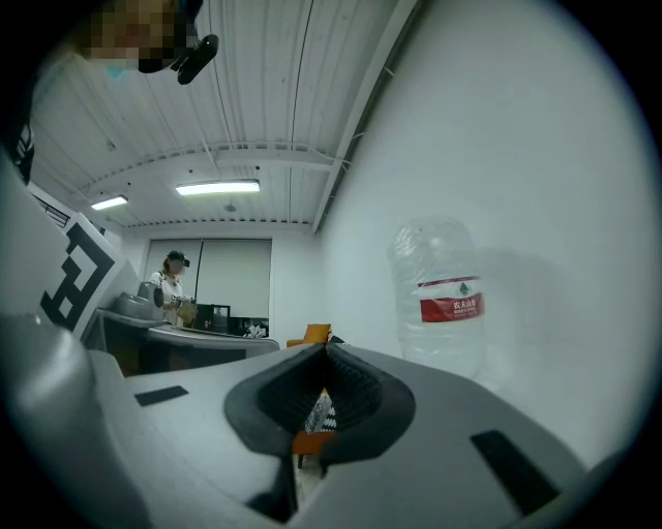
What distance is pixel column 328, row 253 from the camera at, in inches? 104.2 inches.
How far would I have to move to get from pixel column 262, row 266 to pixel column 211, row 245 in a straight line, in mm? 1332 millimeters.
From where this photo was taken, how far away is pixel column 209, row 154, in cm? 129.6 centimeters.
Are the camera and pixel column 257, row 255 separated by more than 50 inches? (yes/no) Yes.
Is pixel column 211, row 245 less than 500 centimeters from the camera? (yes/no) Yes.
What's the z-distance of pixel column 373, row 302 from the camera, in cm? 114.8 centimeters.
